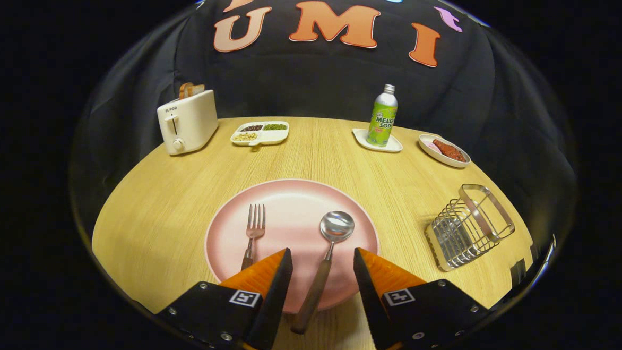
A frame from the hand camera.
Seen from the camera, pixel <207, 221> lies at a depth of 8.0 inches.
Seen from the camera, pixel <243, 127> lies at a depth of 18.3 inches.
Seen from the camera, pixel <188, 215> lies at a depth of 8.0 inches.
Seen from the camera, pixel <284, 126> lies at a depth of 18.8 inches.
